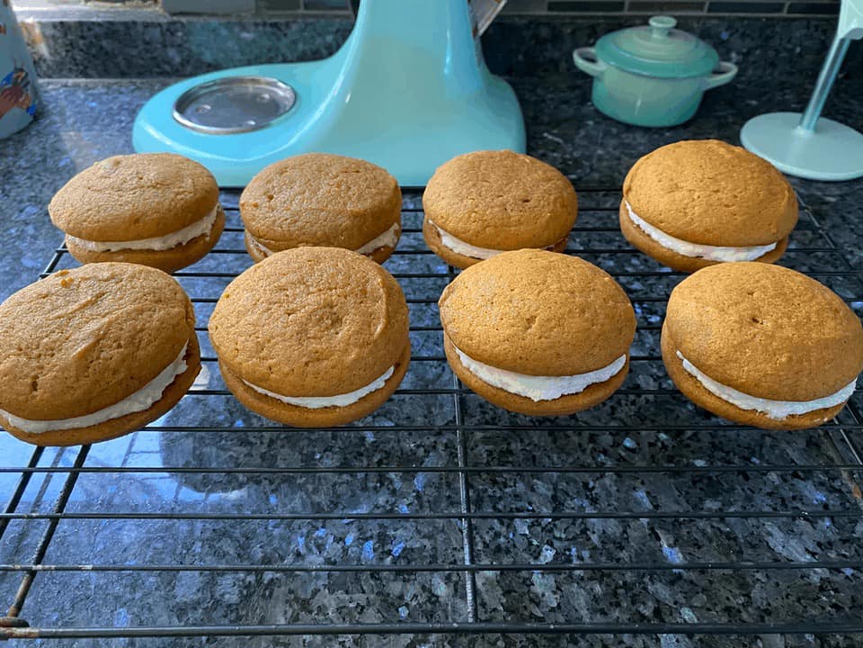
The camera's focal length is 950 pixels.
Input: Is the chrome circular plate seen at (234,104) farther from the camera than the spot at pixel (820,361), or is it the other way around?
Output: The chrome circular plate seen at (234,104)
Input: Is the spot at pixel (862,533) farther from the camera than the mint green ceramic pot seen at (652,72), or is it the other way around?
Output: The mint green ceramic pot seen at (652,72)
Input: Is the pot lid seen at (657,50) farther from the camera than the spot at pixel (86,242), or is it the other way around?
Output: The pot lid seen at (657,50)
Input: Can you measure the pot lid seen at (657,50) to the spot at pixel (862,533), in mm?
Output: 383 millimetres
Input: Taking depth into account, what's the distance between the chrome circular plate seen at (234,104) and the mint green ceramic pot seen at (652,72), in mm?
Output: 313 millimetres
